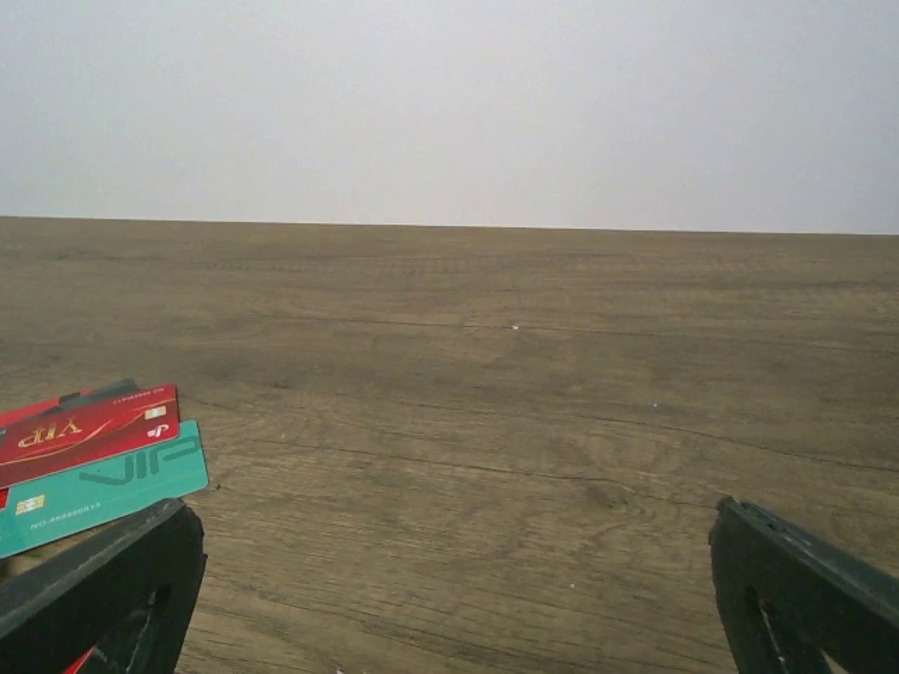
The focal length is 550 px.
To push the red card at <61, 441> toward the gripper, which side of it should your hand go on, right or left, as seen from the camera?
Left
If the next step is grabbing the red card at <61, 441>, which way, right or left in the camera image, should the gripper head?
Left
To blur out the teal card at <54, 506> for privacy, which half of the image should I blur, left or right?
Left
